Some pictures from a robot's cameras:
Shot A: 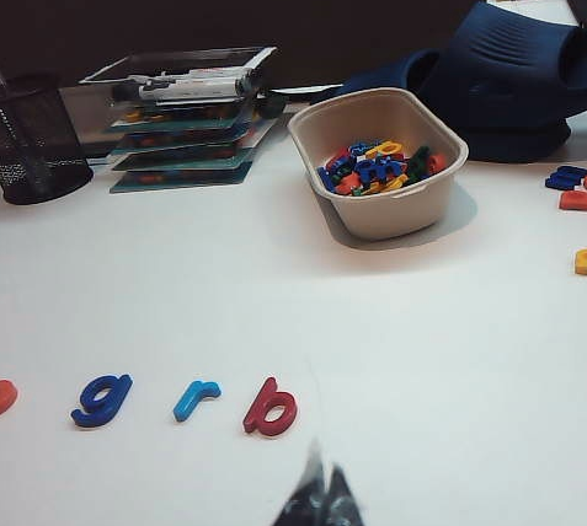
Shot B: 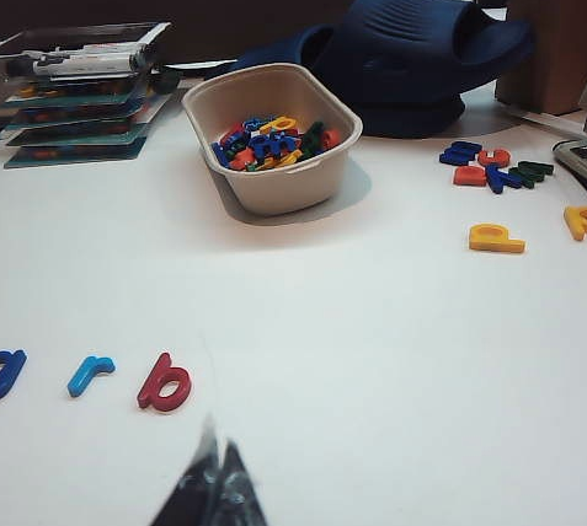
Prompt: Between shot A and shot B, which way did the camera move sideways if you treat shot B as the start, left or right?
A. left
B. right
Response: A

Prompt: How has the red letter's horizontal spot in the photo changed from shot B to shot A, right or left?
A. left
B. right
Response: B

